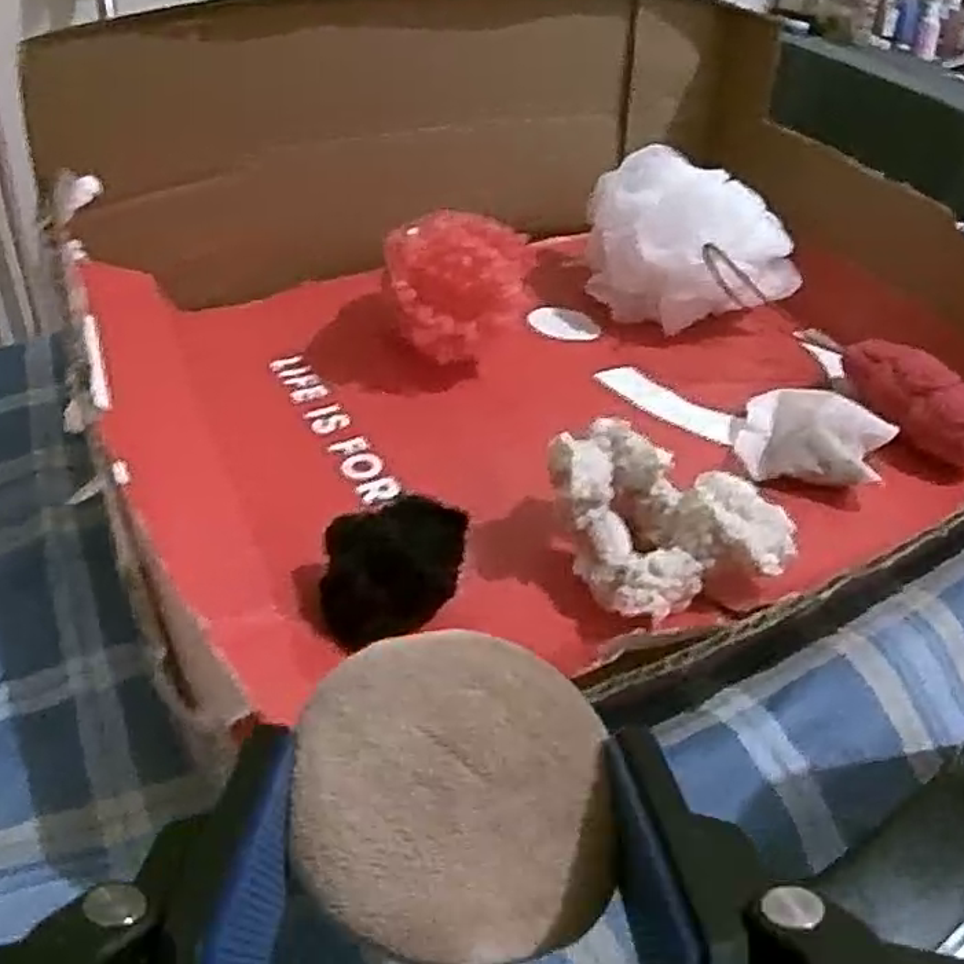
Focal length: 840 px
What's the camera depth reading for the cardboard box, in cm? Digits only.
31.7
How far off is the round tan puff at [451, 825] from whoever took this picture, in cm? Digits only.
10.5
please estimate depth for the coral pom at [451, 278]
Report lengths in cm. Digits only.
29.7
For a 10 cm opening, is the coral pom at [451, 278] narrow enough? (yes/no)
yes
Tell me how far into the scene the black puff at [398, 557] sits, measured from the camera. Report lengths in cm. Digits only.
21.2
